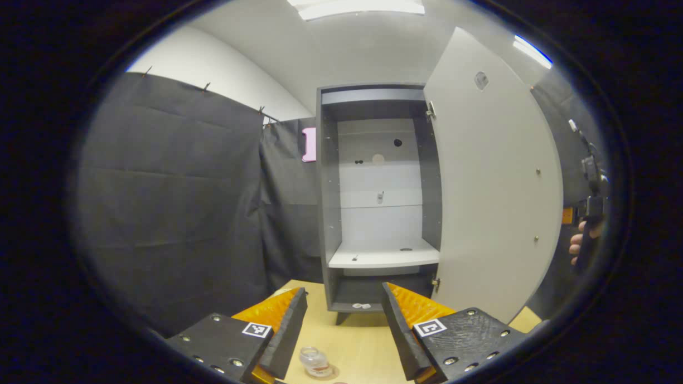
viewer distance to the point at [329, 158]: 59 centimetres
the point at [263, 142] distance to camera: 131 centimetres
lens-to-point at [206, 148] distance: 83 centimetres
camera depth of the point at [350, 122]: 79 centimetres
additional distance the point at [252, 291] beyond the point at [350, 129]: 14 centimetres
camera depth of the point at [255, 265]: 102 centimetres
